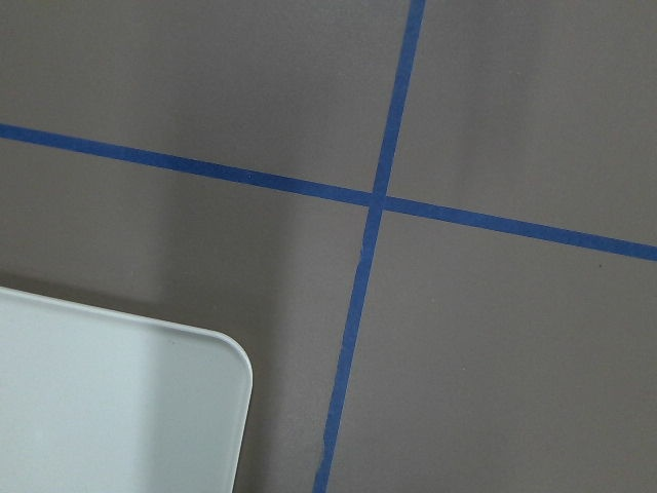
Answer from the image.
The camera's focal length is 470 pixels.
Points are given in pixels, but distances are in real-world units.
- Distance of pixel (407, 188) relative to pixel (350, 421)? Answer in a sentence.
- The distance separating pixel (350, 421) and pixel (407, 188) is roughly 17.7 cm.
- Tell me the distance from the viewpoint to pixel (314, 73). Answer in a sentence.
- In camera coordinates, pixel (314, 73) has a depth of 33.0 cm.
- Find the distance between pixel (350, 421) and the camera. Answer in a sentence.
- In camera coordinates, pixel (350, 421) has a depth of 35.3 cm.
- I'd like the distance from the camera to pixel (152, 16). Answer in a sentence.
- The scene depth at pixel (152, 16) is 33.0 cm.
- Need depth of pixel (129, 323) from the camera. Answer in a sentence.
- The camera is separated from pixel (129, 323) by 34.6 cm.
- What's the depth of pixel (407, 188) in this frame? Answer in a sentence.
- The estimated depth of pixel (407, 188) from the camera is 33.5 cm.
